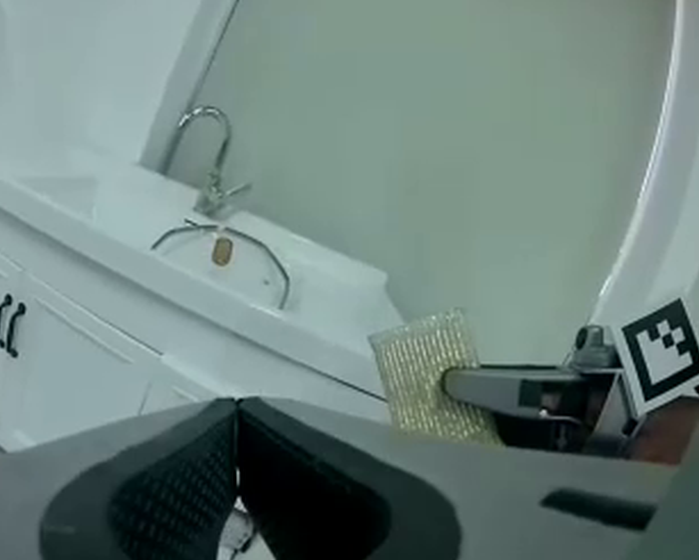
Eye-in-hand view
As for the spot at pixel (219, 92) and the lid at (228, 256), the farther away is the spot at pixel (219, 92).
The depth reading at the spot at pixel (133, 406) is 470 mm.
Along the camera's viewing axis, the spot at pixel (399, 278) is 1106 mm out.
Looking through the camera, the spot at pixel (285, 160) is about 989 mm away.
